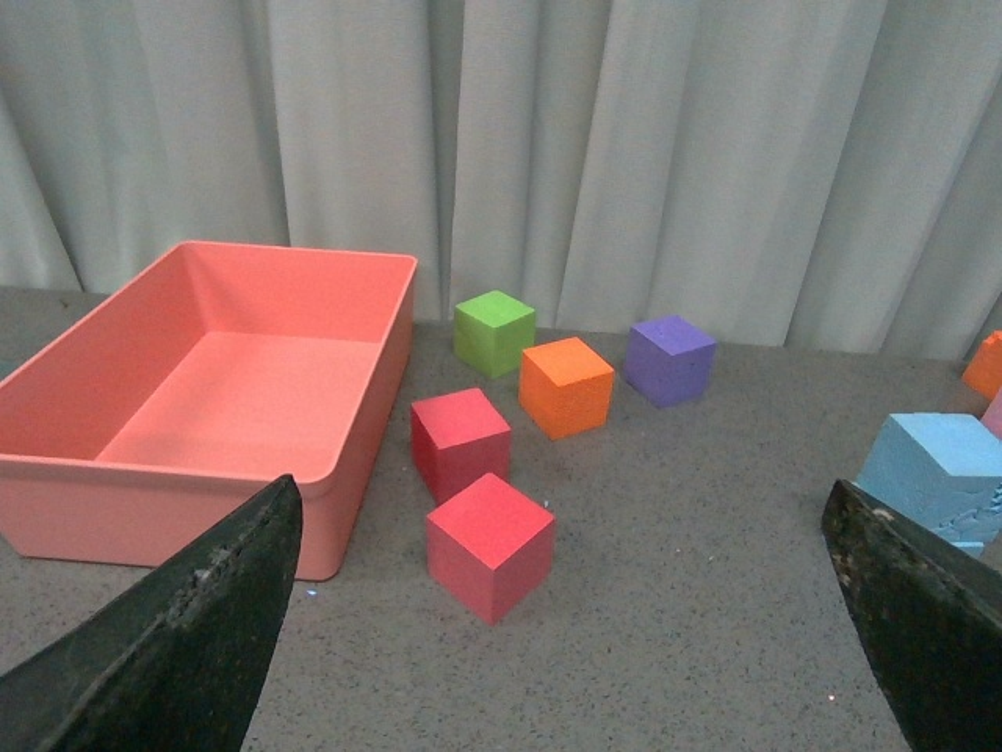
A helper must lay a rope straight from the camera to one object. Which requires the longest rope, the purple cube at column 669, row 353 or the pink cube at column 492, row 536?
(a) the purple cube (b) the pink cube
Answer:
a
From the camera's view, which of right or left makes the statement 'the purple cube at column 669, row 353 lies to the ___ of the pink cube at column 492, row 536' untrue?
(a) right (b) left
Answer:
b
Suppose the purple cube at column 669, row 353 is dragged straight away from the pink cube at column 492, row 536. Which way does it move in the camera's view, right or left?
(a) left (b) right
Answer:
b
